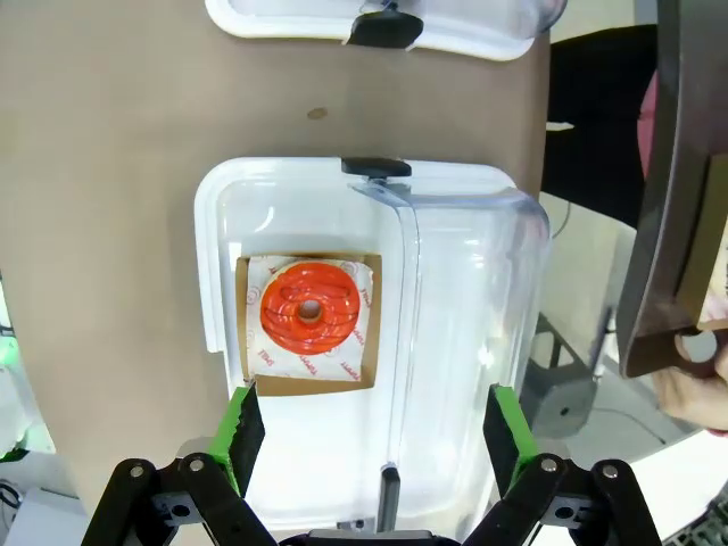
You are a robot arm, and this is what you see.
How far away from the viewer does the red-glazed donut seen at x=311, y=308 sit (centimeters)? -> The red-glazed donut seen at x=311, y=308 sits about 37.3 centimeters away.
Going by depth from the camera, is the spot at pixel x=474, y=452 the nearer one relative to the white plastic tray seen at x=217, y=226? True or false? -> False.
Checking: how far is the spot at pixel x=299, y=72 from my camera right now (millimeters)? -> Depth: 330 millimeters.
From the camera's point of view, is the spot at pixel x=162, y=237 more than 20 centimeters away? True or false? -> True.
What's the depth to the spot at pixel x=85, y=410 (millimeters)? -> Close to 395 millimeters.
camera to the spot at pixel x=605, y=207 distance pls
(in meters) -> About 0.623 meters from the camera.
